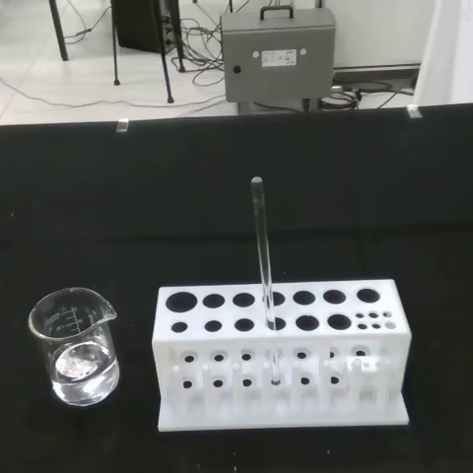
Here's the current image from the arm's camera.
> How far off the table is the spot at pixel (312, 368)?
about 1.1 inches
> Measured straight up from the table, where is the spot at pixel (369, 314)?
about 3.4 inches
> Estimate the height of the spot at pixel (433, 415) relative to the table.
about 0.0 inches
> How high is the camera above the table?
about 19.2 inches
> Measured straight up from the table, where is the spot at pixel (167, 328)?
about 3.5 inches
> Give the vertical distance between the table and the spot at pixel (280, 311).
about 3.5 inches
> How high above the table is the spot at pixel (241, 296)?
about 3.2 inches
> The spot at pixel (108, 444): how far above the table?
about 0.0 inches
